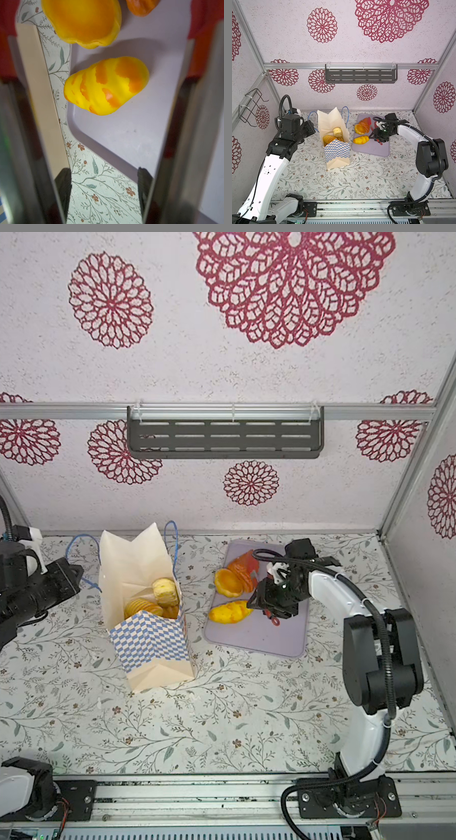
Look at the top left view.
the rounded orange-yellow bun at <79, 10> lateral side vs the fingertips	Left.
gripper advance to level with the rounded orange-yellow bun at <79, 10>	9.4 centimetres.
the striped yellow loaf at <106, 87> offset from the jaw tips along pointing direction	7.1 centimetres.
